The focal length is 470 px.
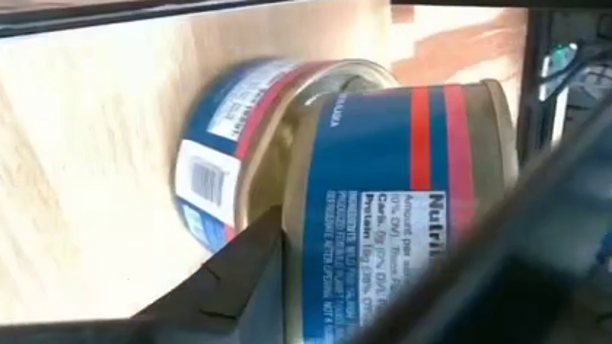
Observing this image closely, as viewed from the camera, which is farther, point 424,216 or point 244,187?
point 244,187

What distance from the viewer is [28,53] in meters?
0.124

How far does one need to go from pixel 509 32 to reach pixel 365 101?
0.407 metres

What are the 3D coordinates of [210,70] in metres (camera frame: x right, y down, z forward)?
(-0.032, -0.035, 0.163)

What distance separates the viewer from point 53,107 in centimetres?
13.1

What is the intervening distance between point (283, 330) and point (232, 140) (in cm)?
6.5

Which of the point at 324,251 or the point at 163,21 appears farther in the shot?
the point at 163,21

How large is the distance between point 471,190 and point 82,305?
12.5cm

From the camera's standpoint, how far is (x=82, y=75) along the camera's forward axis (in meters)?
0.134

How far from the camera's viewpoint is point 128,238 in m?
0.158

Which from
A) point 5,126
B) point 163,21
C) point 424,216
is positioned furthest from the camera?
point 163,21

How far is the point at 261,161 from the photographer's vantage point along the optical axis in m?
0.129

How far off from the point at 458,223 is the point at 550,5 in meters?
0.154

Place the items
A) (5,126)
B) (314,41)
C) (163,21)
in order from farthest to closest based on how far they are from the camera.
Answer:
(314,41), (163,21), (5,126)

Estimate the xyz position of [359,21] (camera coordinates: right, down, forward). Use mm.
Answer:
(24, -69, 211)

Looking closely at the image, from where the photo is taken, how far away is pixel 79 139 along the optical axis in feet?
0.454

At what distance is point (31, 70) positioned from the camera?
0.411ft

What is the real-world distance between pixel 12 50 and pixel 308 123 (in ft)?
0.257

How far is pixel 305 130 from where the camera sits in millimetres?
99

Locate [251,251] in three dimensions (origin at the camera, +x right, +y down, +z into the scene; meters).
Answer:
(-0.009, 0.013, 0.082)

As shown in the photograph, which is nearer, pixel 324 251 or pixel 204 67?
pixel 324 251

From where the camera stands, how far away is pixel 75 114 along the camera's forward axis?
0.446 feet

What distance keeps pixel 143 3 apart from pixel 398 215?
148 mm
